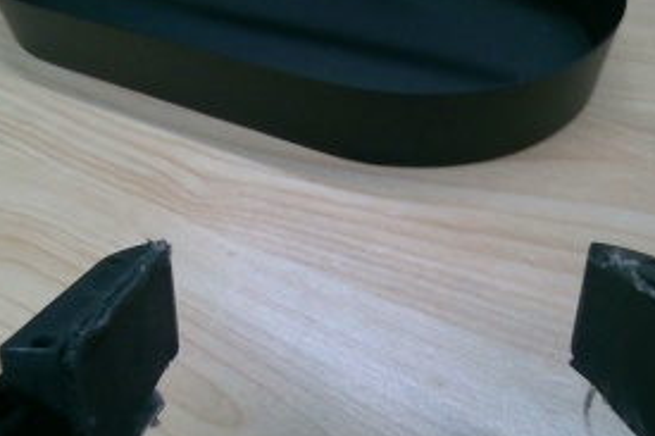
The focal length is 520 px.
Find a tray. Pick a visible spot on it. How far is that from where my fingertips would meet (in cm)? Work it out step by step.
Where the fingertips would meet: at (373, 292), depth ≈ 11.2 cm
Tray: at (406, 65), depth ≈ 21.3 cm
Forward = object depth - fingertip depth = 21.3 - 11.2 = 10.1 cm
Right of the fingertips ≈ 2.2 cm
Down from the fingertips ≈ -8.6 cm
Straight-line distance = √(forward² + right² + down²) = √(10.1² + 2.2² + (-8.6)²) = 13.4 cm
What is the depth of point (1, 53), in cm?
24.2
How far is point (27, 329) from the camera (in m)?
0.066
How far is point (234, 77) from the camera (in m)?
0.179
